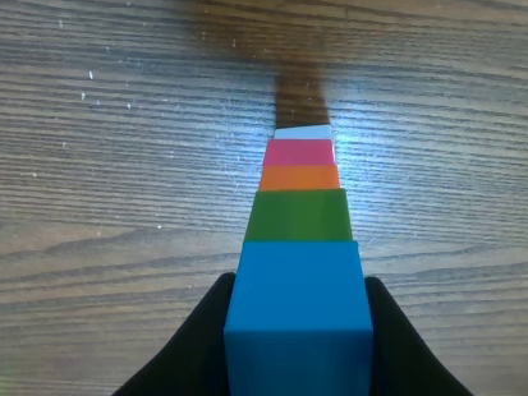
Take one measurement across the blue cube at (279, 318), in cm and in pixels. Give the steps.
Physical size ≈ 2.5 cm
Edges: (228, 318), (370, 318)
Size in pixels = 370 - 228 = 142 px
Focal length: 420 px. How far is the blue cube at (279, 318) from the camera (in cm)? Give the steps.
Distance from the camera = focal length · physical size / size in pixels = 420 · 2.5 / 142 = 7.4 cm
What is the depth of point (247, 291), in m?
0.08
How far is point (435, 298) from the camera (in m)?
0.23
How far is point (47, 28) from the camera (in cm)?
17.5
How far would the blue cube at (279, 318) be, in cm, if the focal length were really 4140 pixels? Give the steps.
Distance from the camera = focal length · physical size / size in pixels = 4140 · 2.5 / 142 = 72.9 cm
